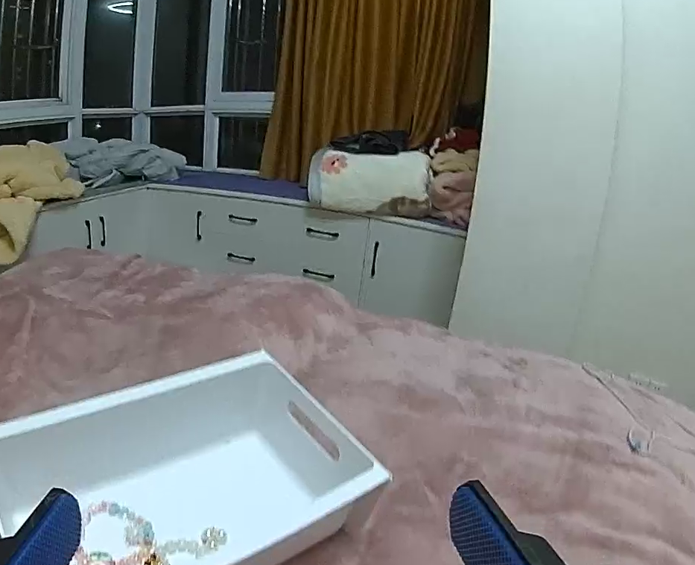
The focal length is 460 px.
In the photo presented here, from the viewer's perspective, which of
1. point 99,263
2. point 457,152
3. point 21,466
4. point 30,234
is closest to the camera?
point 21,466

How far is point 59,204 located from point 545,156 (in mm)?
1665

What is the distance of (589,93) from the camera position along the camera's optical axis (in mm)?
1066

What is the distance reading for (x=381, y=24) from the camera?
6.405 feet

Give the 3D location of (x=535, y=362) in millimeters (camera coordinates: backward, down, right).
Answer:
(-789, 134, 353)

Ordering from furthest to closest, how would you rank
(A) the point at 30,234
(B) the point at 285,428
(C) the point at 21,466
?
(A) the point at 30,234 → (B) the point at 285,428 → (C) the point at 21,466

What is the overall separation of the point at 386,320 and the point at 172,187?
1474 mm

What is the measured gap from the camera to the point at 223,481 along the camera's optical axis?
16.11 inches

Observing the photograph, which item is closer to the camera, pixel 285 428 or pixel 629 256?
pixel 285 428

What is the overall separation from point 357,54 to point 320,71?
0.662 ft

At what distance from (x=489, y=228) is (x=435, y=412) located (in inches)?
31.42

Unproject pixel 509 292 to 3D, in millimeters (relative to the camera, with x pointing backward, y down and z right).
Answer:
(-1292, 17, 477)

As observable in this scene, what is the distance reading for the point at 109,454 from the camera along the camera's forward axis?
34.7cm

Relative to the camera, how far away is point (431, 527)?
16.22 inches

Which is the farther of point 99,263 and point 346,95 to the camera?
point 346,95

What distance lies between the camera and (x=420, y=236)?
1.657 meters

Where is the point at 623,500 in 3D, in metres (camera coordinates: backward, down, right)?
(-0.459, 0.251, 0.368)

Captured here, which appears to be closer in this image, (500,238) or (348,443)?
(348,443)

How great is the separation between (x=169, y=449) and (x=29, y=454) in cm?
14.7

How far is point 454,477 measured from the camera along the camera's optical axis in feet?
1.598

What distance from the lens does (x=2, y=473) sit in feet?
0.871

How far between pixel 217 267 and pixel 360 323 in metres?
1.282

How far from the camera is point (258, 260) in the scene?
1900 millimetres
